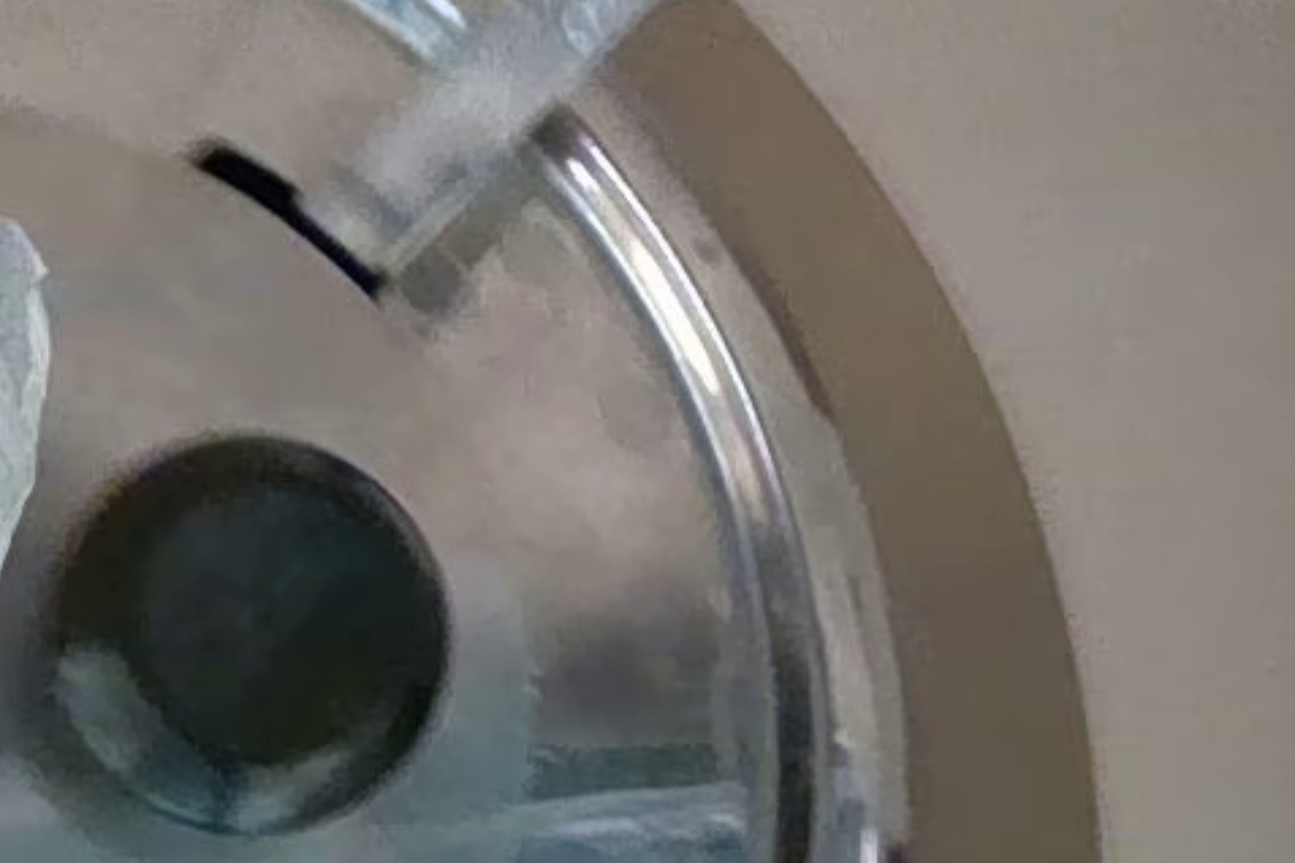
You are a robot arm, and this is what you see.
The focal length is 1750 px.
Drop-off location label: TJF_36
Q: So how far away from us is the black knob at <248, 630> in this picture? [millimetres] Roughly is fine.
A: 202
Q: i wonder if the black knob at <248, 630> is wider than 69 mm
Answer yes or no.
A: No
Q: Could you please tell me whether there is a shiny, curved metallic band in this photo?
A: Yes, there is a shiny, curved metallic band in the photo.
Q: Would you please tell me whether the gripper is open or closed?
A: I'm sorry, but too little of the gripper can be clearly made out in this photo to say whether it is open or closed.
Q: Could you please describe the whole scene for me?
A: The photo is a blurry close-up of what looks like a clear round lid with a dark round knob and a shiny curved rim. It rests over a plain beige-grey surface, with a brownish curved band beside the rim. A pale, translucent piece reaches in from the top, and another pale shape shows at the left edge.
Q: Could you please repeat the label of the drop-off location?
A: The drop-off location label is TJF_36.
